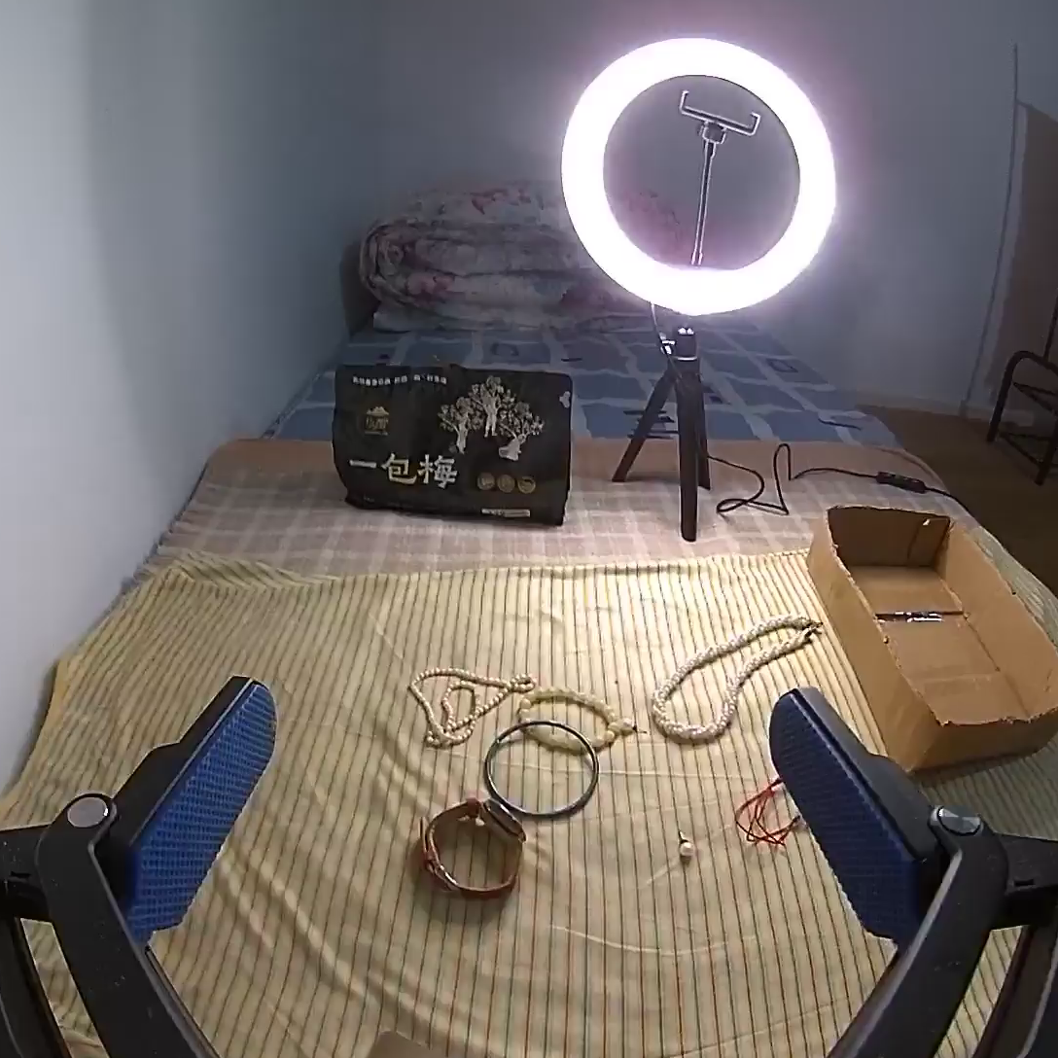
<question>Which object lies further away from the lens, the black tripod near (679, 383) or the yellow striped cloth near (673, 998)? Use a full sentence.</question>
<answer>Comparing how far the black tripod near (679, 383) and the yellow striped cloth near (673, 998) are from the camera, the farther is the black tripod.</answer>
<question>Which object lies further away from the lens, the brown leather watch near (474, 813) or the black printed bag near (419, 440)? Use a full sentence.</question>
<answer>Comparing how far the brown leather watch near (474, 813) and the black printed bag near (419, 440) are from the camera, the farther is the black printed bag.</answer>
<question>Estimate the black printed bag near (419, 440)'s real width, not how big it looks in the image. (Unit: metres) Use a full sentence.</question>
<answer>Side to side, the width of the black printed bag near (419, 440) is about 0.14 metres.</answer>
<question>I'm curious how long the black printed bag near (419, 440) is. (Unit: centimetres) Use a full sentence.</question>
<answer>End to end, the black printed bag near (419, 440) spans about 24 centimetres.</answer>
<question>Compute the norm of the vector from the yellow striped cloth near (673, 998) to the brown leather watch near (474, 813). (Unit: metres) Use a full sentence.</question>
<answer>The direct distance between the yellow striped cloth near (673, 998) and the brown leather watch near (474, 813) works out to 0.16 metres.</answer>
